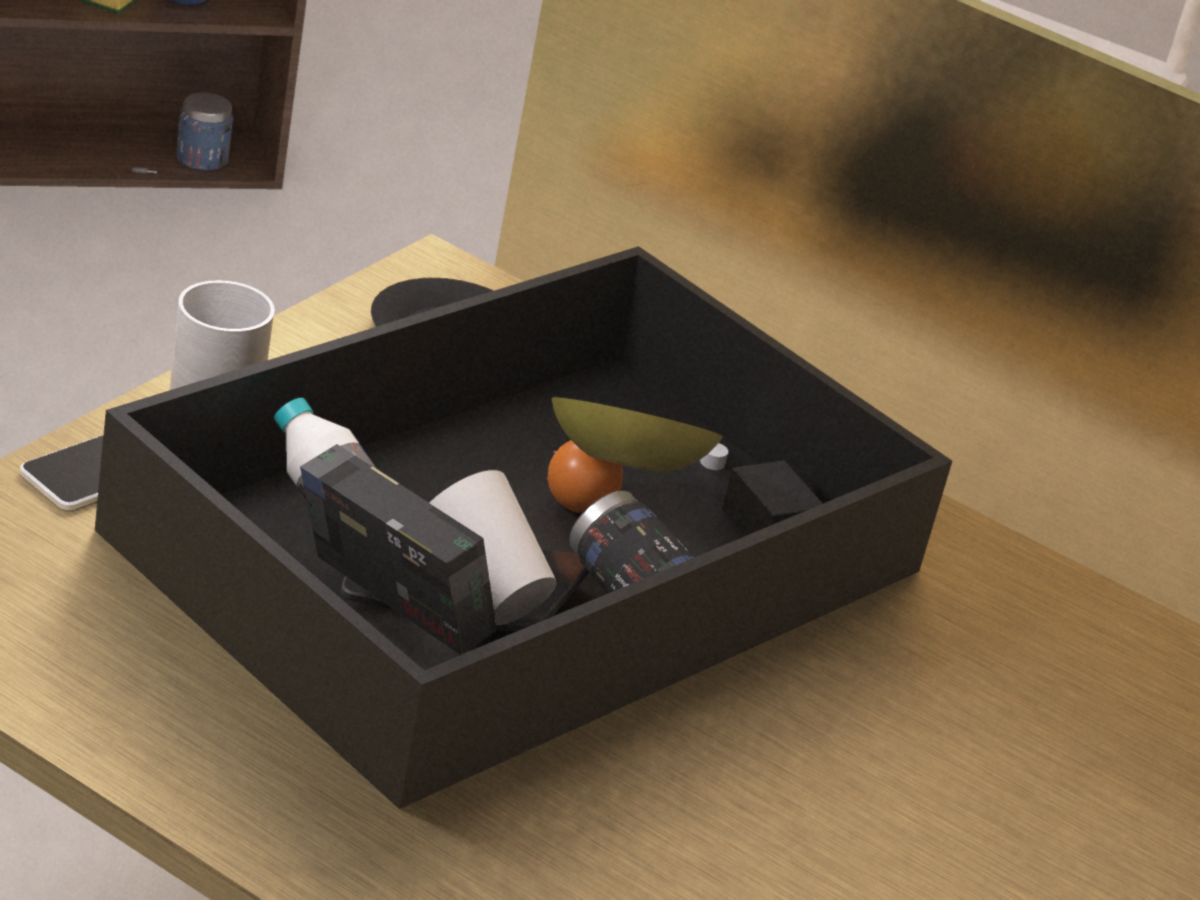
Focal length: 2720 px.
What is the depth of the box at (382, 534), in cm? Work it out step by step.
Real size ≈ 19.0 cm
Edge pixels: (302, 479), (493, 611)
Apparent size = √((493 - 302)² + (611 - 479)²) = 232 px
Depth = focal length · real size / apparent size = 2720 · 19.0 / 232 = 222.8 cm
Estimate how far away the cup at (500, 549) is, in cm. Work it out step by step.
Real size ≈ 11.8 cm
Edge pixels: (462, 479), (533, 609)
Apparent size = √((533 - 462)² + (609 - 479)²) = 148 px
Depth = focal length · real size / apparent size = 2720 · 11.8 / 148 = 216.9 cm
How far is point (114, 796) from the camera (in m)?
1.984
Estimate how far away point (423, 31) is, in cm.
470.5
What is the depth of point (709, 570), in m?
2.159
